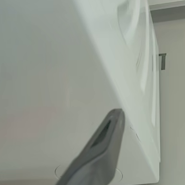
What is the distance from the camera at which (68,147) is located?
1.118ft

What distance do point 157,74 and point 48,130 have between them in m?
0.354

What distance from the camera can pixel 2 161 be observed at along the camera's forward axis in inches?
15.33

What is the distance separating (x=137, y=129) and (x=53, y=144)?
114 millimetres

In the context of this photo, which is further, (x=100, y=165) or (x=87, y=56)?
(x=87, y=56)

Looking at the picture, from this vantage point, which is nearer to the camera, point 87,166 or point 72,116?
point 87,166

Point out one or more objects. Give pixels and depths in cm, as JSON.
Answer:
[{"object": "washing machine", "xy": [45, 41], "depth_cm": 22.0}]

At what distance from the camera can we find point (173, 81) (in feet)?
1.971

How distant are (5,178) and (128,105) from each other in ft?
0.875

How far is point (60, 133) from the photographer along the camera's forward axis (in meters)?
0.319

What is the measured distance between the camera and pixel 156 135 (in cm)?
43.6

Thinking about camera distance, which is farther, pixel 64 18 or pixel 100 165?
pixel 64 18

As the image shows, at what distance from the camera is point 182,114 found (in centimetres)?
51.5

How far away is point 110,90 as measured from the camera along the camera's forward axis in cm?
25.0

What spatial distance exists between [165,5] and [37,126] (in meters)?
0.659

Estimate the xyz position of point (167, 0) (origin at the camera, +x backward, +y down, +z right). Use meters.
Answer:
(-0.773, -0.315, 0.248)

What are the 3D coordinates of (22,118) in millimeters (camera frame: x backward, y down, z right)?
(-305, 30, -78)

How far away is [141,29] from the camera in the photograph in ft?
1.428
